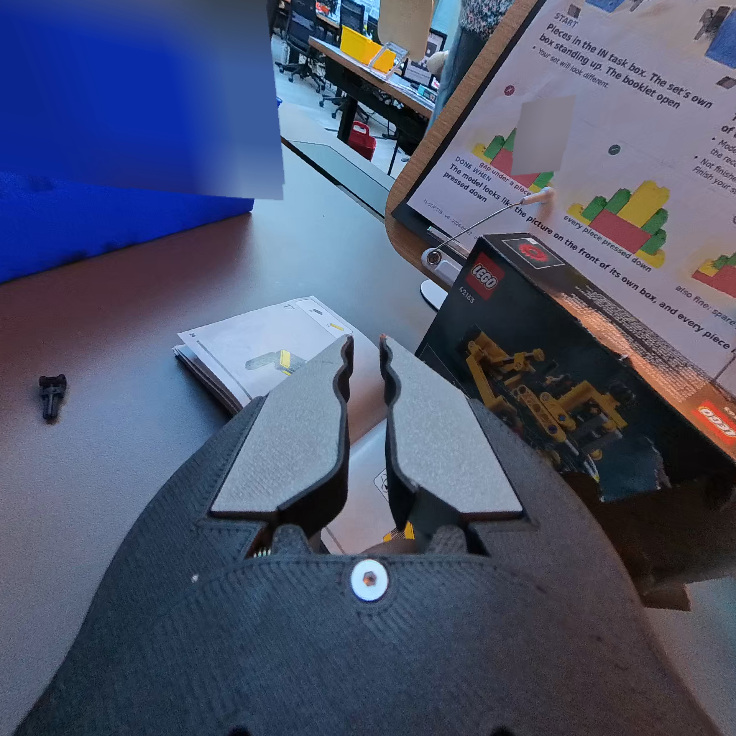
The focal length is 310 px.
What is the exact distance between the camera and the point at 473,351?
194 millimetres

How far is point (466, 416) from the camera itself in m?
0.089

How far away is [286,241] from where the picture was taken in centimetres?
31.9

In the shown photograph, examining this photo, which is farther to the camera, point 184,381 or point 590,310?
point 184,381

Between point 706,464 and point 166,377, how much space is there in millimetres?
253

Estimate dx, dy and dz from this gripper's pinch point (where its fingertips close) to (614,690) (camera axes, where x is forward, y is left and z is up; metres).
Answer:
(-0.113, -0.032, -0.055)

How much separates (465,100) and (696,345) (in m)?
0.243

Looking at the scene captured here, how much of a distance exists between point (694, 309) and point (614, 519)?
15.5cm

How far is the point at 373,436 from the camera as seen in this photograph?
201mm

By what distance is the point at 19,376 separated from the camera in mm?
155

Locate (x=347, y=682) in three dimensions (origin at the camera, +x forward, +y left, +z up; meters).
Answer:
(0.040, 0.003, -0.041)

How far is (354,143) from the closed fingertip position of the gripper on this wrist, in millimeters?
2950

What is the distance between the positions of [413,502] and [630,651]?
3.9 cm

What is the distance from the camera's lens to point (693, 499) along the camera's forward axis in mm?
126

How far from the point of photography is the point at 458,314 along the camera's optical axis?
7.75 inches

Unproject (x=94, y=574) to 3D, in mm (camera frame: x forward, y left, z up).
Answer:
(120, 107, -80)

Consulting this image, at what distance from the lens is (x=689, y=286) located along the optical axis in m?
0.204

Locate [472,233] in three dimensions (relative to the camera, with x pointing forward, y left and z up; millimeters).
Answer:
(246, -83, 107)

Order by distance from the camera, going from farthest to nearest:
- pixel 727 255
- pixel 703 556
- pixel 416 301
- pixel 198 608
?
pixel 416 301
pixel 727 255
pixel 703 556
pixel 198 608

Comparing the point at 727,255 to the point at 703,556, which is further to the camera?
the point at 727,255

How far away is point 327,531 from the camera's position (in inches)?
6.15

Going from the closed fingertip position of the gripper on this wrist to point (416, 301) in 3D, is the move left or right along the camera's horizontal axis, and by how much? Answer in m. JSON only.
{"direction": "right", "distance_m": 0.053}

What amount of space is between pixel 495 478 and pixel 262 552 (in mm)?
52

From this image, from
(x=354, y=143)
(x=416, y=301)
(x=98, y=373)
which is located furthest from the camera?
(x=354, y=143)

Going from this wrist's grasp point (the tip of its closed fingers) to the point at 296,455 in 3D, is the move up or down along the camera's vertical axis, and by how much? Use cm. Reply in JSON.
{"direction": "down", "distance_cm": 3.6}

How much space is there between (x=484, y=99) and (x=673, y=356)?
228mm
